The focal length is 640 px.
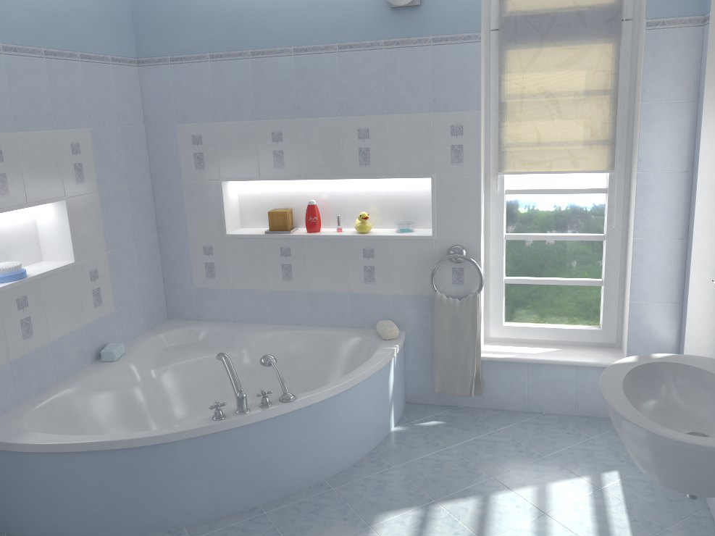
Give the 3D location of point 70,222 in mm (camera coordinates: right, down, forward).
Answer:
(-1444, -228, 3238)

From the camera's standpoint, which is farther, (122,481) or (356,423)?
(356,423)

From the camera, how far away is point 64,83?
125 inches

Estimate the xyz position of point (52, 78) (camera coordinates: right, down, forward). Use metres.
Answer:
(-1.47, -0.91, 3.10)

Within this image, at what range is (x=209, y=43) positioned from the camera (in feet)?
11.8

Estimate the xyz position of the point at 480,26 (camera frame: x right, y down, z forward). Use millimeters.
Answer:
(616, -1208, 3207)

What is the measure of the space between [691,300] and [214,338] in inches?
104

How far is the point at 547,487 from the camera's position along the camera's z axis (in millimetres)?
2907

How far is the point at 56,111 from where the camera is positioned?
3.13 metres

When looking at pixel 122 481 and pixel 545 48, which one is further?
pixel 545 48

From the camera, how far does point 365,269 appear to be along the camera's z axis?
3682 mm

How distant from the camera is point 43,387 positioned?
3.09 meters

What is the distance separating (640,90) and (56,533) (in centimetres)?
330

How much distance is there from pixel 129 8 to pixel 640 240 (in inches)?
121

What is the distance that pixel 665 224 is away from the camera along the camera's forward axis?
126 inches

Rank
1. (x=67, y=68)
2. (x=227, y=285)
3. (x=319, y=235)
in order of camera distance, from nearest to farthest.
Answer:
(x=67, y=68)
(x=319, y=235)
(x=227, y=285)

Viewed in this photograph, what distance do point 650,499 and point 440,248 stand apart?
5.14 feet

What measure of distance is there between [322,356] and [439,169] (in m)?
1.26

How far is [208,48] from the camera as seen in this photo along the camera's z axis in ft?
11.9

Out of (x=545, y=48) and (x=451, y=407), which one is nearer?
(x=545, y=48)

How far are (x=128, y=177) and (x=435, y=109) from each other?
1.78 metres

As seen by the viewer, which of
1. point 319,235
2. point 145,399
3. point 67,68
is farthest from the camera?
point 319,235

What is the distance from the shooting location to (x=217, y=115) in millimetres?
3696
